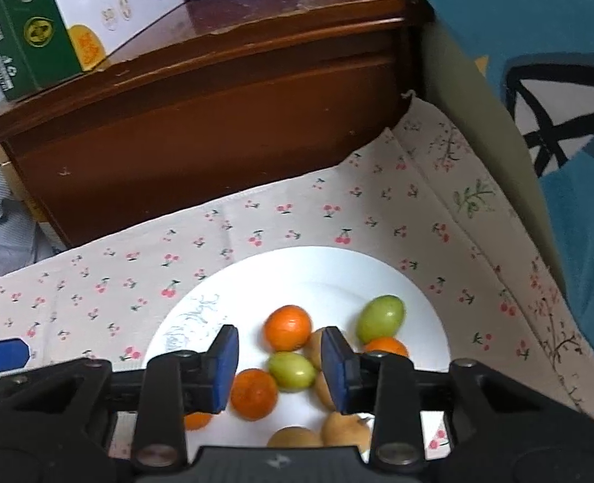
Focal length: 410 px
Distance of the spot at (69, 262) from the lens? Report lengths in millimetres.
About 385mm from the camera.
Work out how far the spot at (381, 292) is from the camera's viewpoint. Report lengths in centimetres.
Somewhere near 28.2cm.
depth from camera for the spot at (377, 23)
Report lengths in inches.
Somewhere near 11.9in.
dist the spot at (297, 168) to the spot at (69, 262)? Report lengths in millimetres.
Somewhere around 262mm.
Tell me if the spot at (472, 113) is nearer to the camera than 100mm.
No
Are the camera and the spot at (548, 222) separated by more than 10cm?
Yes
